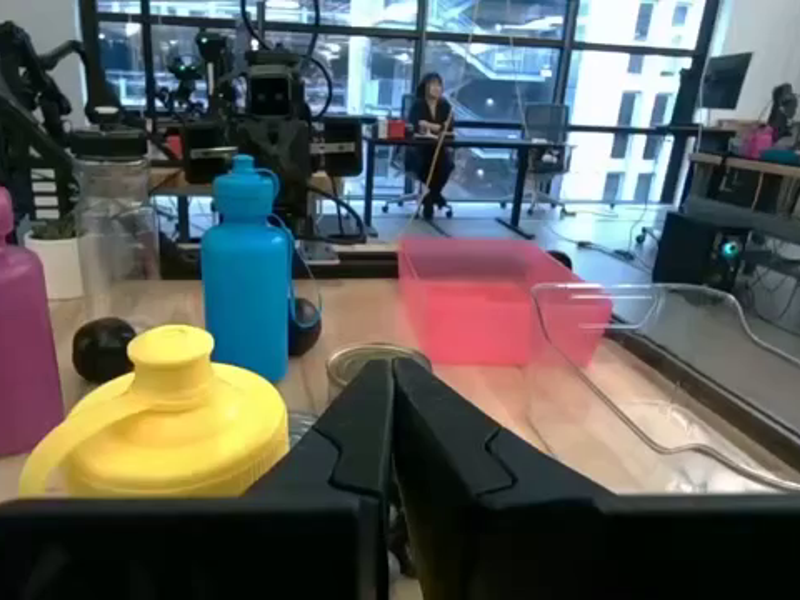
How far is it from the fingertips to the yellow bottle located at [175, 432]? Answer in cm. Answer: 4.4
